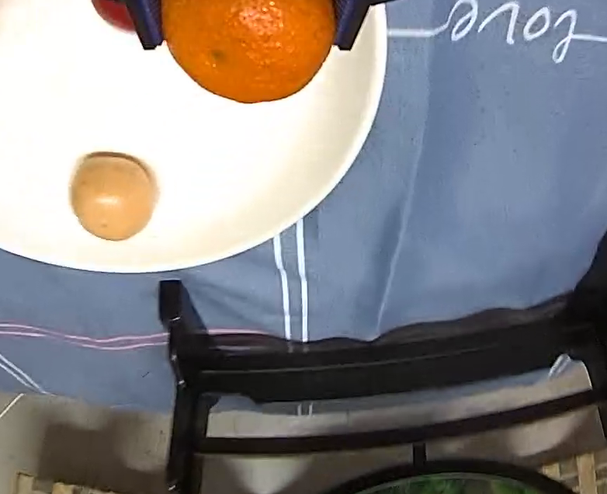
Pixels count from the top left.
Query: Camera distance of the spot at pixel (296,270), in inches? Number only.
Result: 12.0
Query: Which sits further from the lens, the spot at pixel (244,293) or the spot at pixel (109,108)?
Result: spot at pixel (244,293)
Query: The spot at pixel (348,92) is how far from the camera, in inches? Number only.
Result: 6.7
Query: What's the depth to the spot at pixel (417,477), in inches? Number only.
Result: 12.2
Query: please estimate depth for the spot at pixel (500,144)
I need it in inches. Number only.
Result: 8.9
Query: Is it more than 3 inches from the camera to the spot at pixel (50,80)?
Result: yes
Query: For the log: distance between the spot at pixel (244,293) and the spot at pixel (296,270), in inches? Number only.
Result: 2.0
